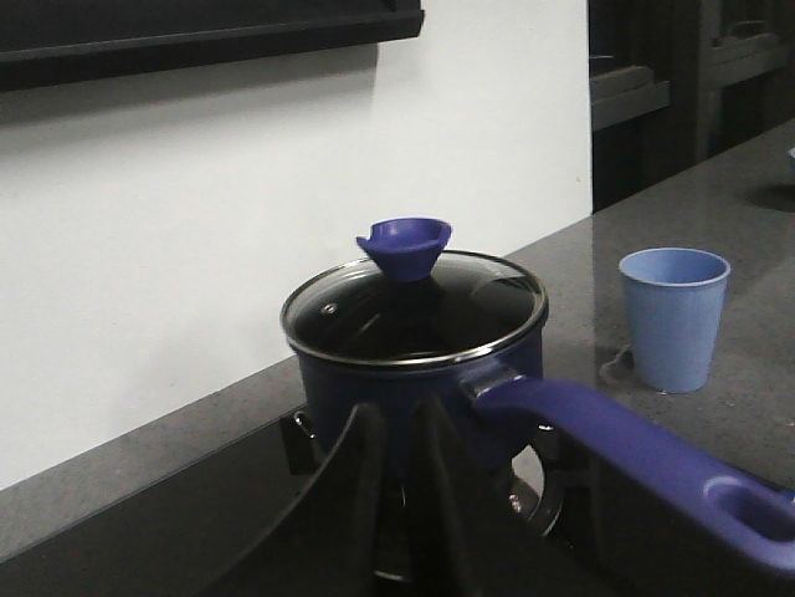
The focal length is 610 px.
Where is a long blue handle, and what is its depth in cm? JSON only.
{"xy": [749, 516], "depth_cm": 19.7}
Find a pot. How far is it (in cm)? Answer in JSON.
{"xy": [404, 326], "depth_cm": 35.3}
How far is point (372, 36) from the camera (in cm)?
57.6
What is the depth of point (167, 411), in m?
0.586
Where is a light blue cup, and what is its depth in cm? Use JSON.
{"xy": [675, 286], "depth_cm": 47.3}
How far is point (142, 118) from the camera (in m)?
0.527
